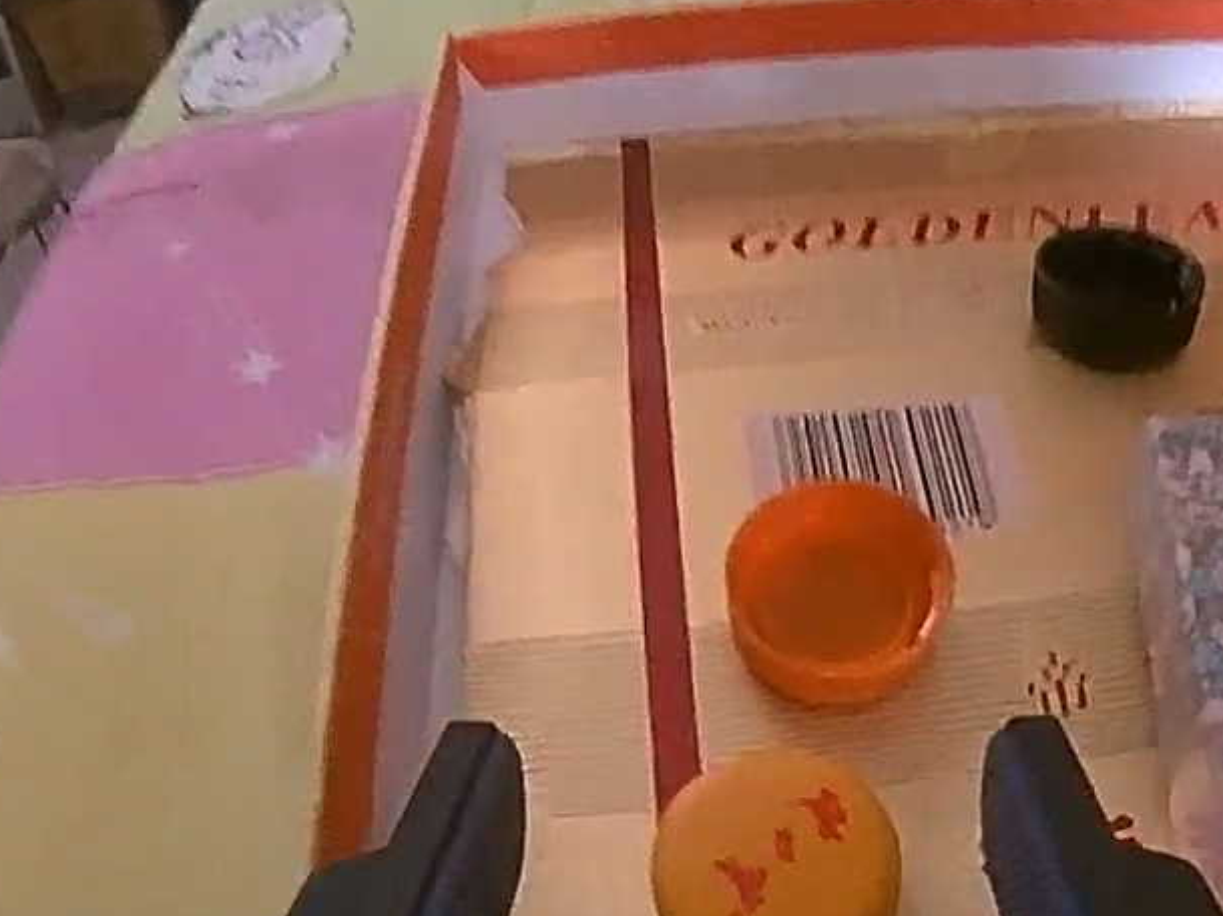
[request] Turning the picture 90 degrees clockwise into portrait, which half would hold the sheep-print cloth at (65,790), the top or bottom?
[reply] top
[request] To slip past the sheep-print cloth at (65,790) without contact, should the gripper travel along the right or left part of the frame?
[reply] right
[request] Reading the photo row by row from the top, which of the yellow bottle cap at (778,872) or the orange cap at (834,573) would you reach first?
[reply] the orange cap
